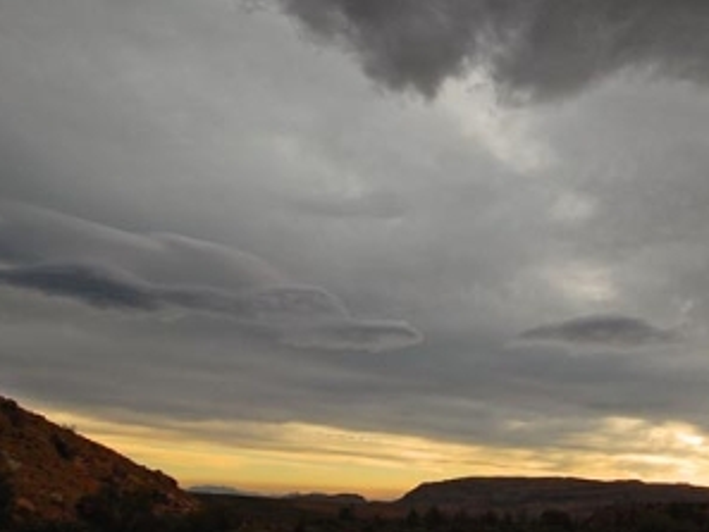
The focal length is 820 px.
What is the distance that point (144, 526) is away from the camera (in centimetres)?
2720

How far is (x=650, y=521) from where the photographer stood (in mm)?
35678

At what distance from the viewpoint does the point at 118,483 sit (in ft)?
125

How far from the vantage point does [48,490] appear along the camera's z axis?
32.7 m

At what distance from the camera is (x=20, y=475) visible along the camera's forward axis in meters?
32.5

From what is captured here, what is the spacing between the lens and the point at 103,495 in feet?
105

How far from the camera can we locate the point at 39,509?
98.3 ft
